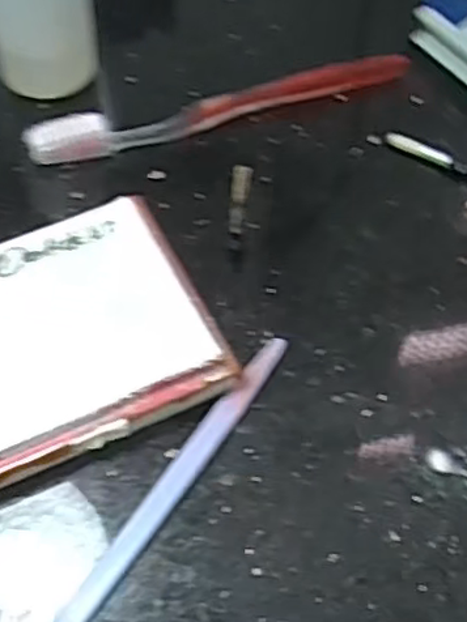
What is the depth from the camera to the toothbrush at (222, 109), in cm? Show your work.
Opposite edges: (26, 146), (407, 70)
Real size across the line of sight ~ 18.6 cm
Size in pixels = sqrt((407 - 26)**2 + (146 - 70)**2) = 389 px
Focal length ~ 800 px
Distance = focal length * real size / size in pixels = 800 * 18.6 / 389 = 38.3 cm
